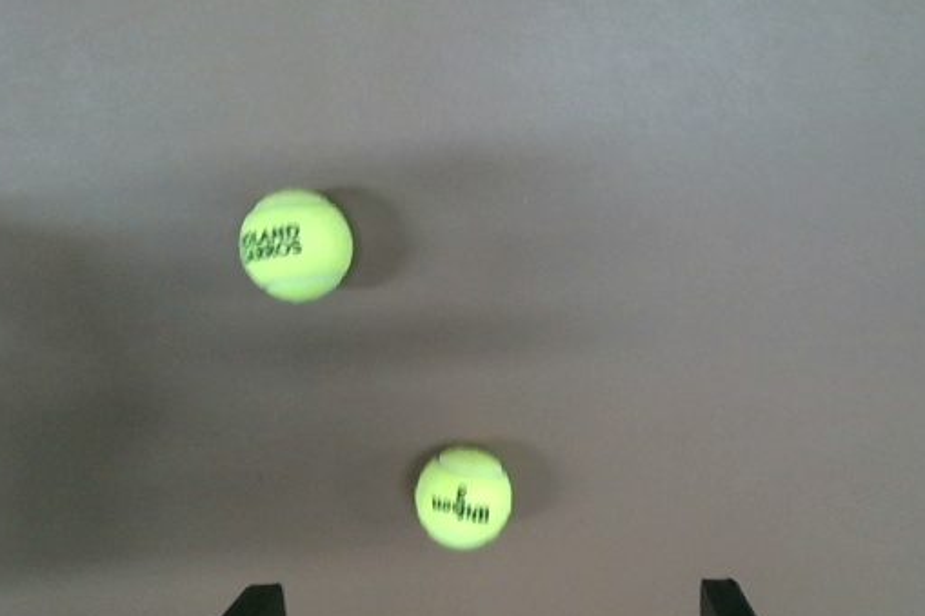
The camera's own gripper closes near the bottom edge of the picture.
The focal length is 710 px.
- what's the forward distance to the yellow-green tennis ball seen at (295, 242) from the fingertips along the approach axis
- Around 0.266 meters.
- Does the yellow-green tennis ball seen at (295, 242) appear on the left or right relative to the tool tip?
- Left.
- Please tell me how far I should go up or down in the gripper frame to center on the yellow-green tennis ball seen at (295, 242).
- 0.086 meters up.
